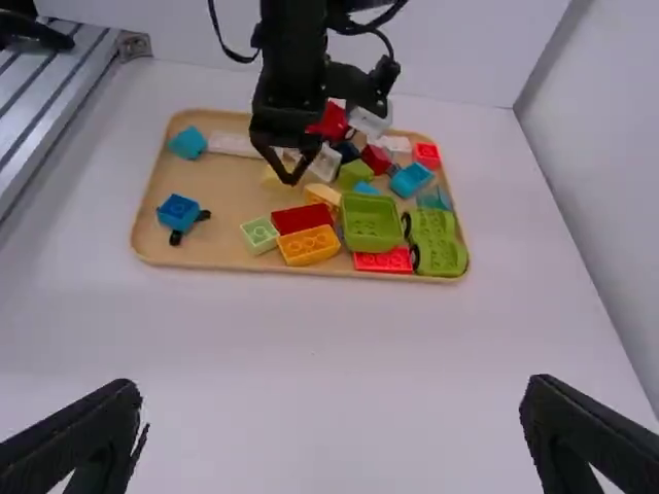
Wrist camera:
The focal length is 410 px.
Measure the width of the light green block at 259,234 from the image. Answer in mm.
36 mm
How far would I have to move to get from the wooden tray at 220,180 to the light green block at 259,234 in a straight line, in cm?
11.1 cm
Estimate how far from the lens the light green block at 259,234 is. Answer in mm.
438 mm
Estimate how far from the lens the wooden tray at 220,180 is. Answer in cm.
50.1 cm
